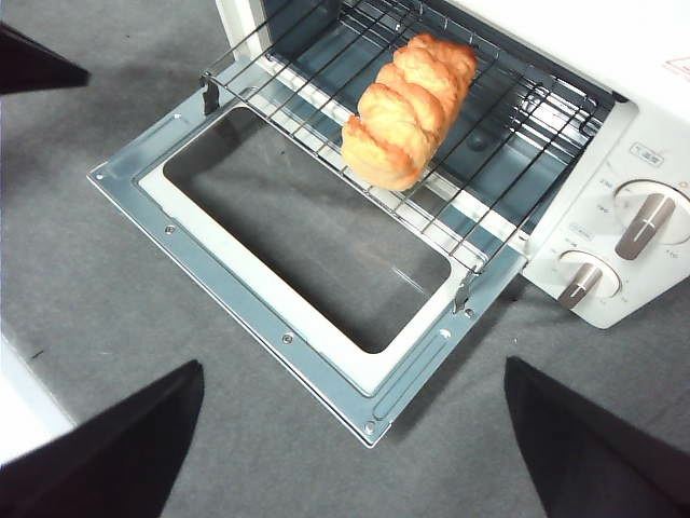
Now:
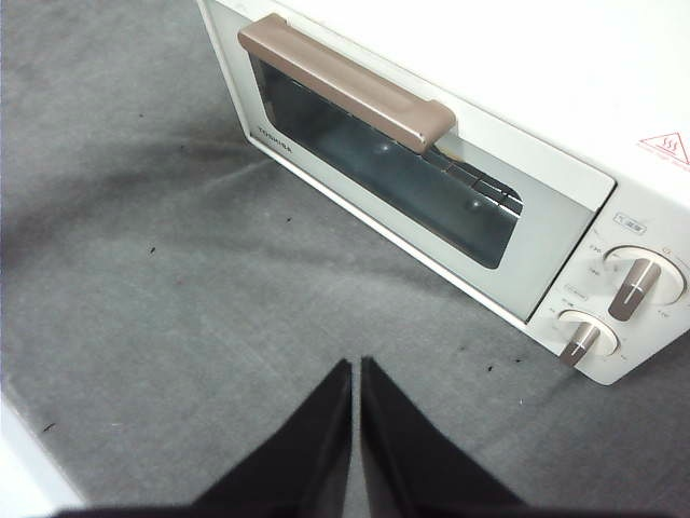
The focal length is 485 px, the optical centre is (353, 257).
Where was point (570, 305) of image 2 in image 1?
[573, 246]
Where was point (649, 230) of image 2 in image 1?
[667, 162]
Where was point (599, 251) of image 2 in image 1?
[611, 187]
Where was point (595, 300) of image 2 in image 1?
[600, 240]
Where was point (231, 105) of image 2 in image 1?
[222, 27]
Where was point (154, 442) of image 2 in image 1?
[146, 372]
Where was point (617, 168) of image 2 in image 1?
[639, 93]
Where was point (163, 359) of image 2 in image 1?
[153, 291]
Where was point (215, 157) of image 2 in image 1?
hidden
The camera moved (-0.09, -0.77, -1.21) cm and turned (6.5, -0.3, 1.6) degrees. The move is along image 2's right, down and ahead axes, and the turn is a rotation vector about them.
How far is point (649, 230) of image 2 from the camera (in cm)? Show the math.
Match in image 1: (667, 162)
Lens distortion: small
Corrected for the turn = (667, 162) rotated by (-6.5, 0.3, -1.6) degrees = (663, 209)
Disparity in y = 209 - 230 = -21 px
Pixels from centre = 209 - 257 = -48 px
Depth = (focal length * move down - pixels from centre * move ahead) / disparity = (485 * (-0.77) - (-48) * (-1.21)) / (-21) = (-373.45 - 58.08) / (-21) = -431.53 / (-21) = 20.5 cm
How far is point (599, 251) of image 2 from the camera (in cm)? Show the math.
Match in image 1: (611, 187)
Lens distortion: small
Corrected for the turn = (611, 187) rotated by (-6.5, 0.3, -1.6) degrees = (610, 235)
Disparity in y = 235 - 251 = -16 px
Pixels from centre = 235 - 257 = -22 px
Depth = (focal length * move down - pixels from centre * move ahead) / disparity = (485 * (-0.77) - (-22) * (-1.21)) / (-16) = (-373.45 - 26.62) / (-16) = -400.07 / (-16) = 25.0 cm
